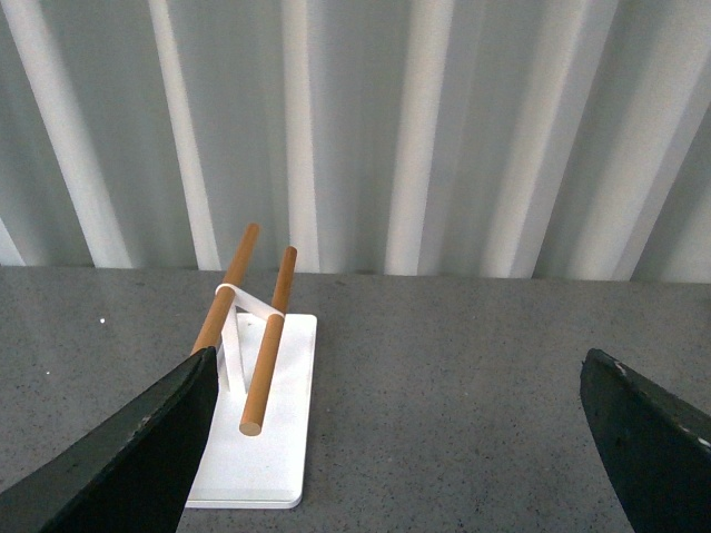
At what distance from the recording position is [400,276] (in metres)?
0.692

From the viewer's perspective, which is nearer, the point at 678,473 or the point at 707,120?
the point at 678,473

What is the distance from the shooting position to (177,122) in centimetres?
55.2

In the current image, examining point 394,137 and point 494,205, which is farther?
point 494,205

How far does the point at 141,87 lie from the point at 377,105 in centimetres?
30.3

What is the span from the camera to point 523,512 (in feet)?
1.187

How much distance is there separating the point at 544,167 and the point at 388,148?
207 mm

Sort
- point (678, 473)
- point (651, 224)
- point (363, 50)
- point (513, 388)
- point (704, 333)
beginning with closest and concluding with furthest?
point (678, 473), point (513, 388), point (363, 50), point (704, 333), point (651, 224)

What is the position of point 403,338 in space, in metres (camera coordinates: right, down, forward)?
(0.060, 0.091, 0.557)

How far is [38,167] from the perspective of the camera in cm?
62.7

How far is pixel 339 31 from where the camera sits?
0.508 m

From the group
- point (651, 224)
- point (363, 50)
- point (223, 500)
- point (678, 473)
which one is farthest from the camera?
point (651, 224)

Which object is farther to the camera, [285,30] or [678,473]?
[285,30]

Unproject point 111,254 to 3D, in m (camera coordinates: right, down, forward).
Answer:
(-0.370, -0.019, 0.670)

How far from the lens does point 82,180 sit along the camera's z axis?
0.596m

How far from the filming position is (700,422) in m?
0.074

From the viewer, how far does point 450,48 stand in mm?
512

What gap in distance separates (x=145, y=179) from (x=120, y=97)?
11.5cm

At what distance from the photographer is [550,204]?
0.628m

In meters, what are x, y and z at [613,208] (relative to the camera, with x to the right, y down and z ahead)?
(0.367, -0.082, 0.629)

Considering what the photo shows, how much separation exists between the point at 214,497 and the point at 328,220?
38.7 cm

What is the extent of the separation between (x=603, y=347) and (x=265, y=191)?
503 millimetres

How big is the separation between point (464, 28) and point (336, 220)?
291 millimetres
